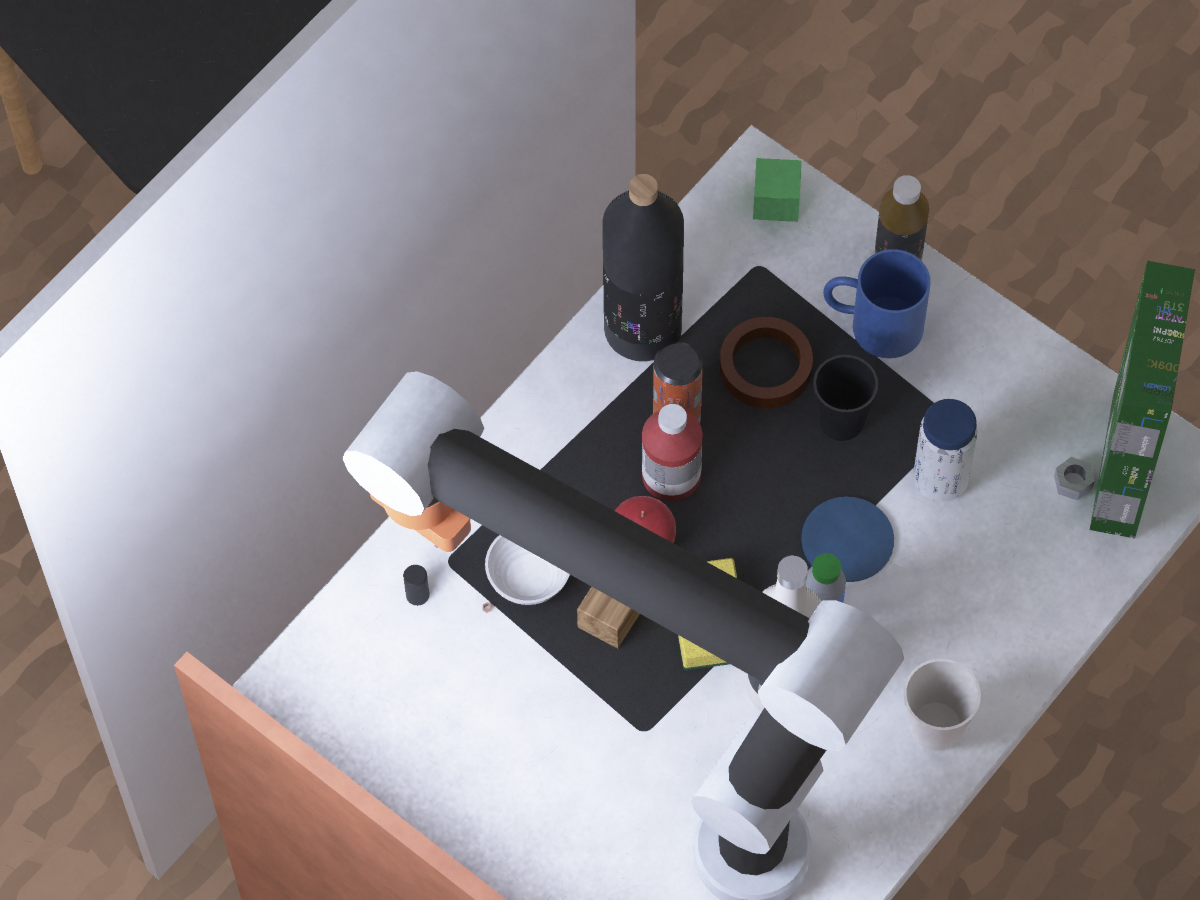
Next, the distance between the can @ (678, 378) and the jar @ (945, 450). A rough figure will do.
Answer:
0.3 meters
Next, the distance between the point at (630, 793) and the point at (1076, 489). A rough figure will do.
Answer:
0.6 meters
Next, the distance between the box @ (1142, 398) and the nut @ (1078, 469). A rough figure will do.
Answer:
0.3 meters
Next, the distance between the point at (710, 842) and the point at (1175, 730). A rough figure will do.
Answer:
1.1 meters
